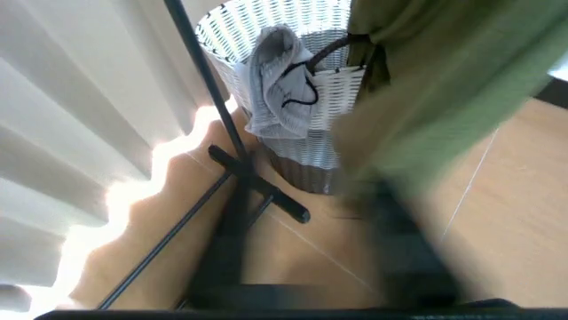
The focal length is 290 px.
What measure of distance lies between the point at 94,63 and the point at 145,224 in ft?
1.500

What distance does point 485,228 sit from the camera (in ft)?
2.330

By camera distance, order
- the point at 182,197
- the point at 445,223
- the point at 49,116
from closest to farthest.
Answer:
the point at 49,116 < the point at 445,223 < the point at 182,197

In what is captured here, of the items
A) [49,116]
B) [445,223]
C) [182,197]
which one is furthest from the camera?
[182,197]

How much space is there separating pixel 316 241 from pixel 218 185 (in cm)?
33.6

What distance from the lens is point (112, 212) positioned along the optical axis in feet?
2.817

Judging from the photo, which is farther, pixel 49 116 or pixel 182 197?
pixel 182 197

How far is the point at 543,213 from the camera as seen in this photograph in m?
0.710

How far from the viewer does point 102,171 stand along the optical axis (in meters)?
0.777

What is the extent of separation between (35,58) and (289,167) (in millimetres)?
565

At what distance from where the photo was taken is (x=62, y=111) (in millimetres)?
612

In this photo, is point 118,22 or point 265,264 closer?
point 118,22

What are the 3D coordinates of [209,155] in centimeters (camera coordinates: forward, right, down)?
(94.6, -23.1, -1.8)

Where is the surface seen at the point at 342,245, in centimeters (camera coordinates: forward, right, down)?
(75.3, 16.3, 22.2)

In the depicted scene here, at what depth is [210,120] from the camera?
985 millimetres

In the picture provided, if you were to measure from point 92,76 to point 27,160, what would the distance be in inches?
8.90

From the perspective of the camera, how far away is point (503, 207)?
0.727 metres

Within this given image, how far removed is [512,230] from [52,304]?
3.913 feet

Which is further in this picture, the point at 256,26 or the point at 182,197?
the point at 182,197

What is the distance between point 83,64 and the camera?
616mm

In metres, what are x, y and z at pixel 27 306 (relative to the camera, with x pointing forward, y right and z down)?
(0.758, -0.663, 0.383)

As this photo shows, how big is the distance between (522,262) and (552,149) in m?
0.360

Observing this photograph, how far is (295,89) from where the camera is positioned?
442mm
